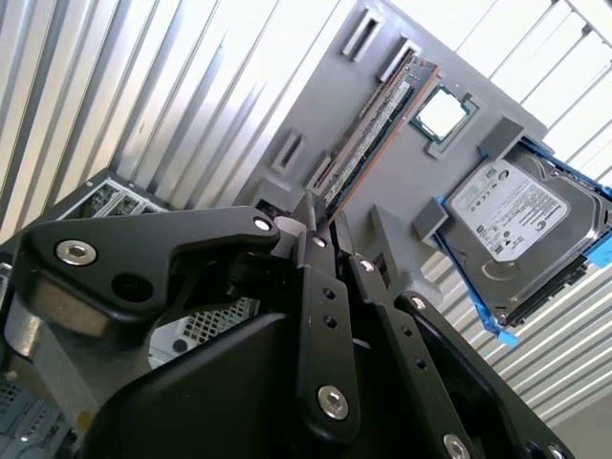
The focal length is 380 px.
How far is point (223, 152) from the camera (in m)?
0.353
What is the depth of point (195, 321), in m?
0.291
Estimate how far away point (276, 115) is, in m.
0.334
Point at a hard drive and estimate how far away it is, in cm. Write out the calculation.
Pixel: (519, 233)
Endpoints: (462, 274), (584, 178)
Span in the image = √((584 − 462)² + (274 − 178)²) = 155 px
True span ≈ 10.6 cm
Depth = focal length × true span / span in the image = 380 × 10.6 / 155 = 26.0 cm
